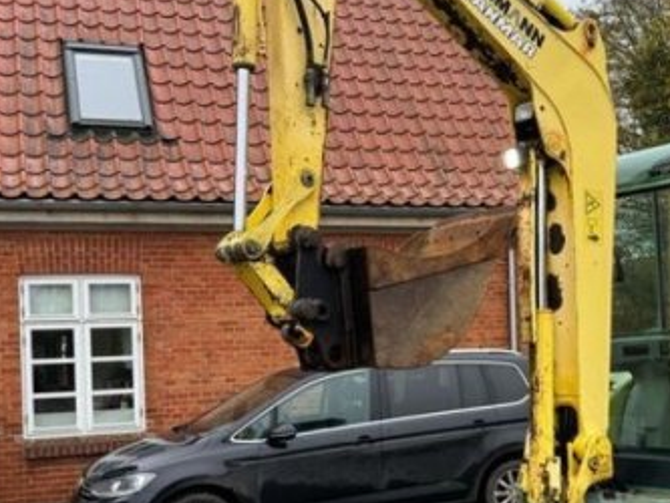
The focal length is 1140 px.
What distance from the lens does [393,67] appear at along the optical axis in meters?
14.0

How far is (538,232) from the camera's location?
15.6 feet

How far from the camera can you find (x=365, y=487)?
950cm

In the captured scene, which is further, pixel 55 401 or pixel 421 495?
pixel 55 401

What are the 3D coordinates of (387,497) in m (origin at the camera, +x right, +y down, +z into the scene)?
(0.43, 2.06, 9.54)

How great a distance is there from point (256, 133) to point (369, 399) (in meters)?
3.67

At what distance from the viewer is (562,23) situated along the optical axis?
491cm

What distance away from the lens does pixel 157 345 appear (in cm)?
1185

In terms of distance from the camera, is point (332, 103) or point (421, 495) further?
point (332, 103)

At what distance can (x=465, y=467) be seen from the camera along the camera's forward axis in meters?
9.74

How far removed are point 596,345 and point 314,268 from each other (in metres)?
1.24

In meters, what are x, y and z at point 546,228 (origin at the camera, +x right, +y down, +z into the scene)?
(0.88, -0.10, 4.76)

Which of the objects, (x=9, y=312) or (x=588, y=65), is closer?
(x=588, y=65)

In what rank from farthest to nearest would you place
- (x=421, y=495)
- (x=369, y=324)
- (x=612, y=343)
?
(x=421, y=495)
(x=612, y=343)
(x=369, y=324)

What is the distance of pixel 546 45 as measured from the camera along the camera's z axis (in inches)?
190

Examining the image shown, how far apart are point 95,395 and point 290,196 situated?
7891 millimetres

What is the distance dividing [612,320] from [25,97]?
27.9ft

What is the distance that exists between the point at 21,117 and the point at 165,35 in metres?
2.19

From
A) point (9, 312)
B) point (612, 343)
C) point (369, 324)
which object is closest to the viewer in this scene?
point (369, 324)

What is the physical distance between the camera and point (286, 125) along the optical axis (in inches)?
172

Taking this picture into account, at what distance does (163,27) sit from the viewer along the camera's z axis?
13657 mm

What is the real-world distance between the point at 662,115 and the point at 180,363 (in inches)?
623

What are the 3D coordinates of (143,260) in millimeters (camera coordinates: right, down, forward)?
(-1864, 102, 11860)
